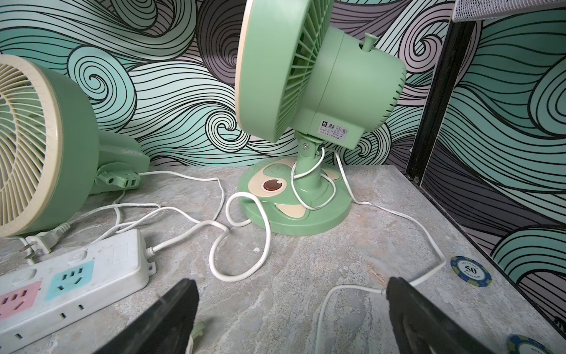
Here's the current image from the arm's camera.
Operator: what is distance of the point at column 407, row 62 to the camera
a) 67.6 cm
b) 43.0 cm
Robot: b
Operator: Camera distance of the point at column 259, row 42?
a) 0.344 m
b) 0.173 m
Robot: b
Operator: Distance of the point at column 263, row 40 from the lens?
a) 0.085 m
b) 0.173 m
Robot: b
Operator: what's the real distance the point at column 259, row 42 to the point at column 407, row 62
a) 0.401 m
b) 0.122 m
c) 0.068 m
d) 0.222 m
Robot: a
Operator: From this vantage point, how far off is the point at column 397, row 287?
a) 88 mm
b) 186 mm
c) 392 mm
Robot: a
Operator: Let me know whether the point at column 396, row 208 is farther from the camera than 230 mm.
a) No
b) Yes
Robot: b
